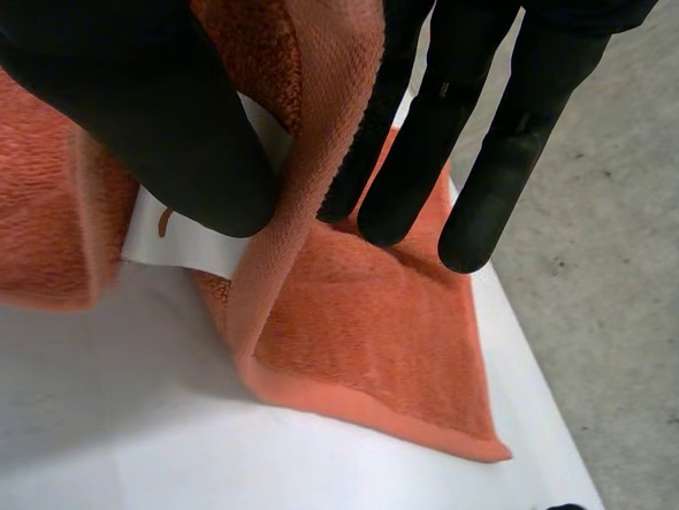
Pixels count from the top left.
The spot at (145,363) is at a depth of 152 mm.
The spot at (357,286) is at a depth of 281 mm.
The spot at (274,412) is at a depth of 187 mm.
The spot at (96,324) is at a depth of 145 mm.
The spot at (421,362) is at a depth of 301 mm.
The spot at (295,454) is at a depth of 185 mm.
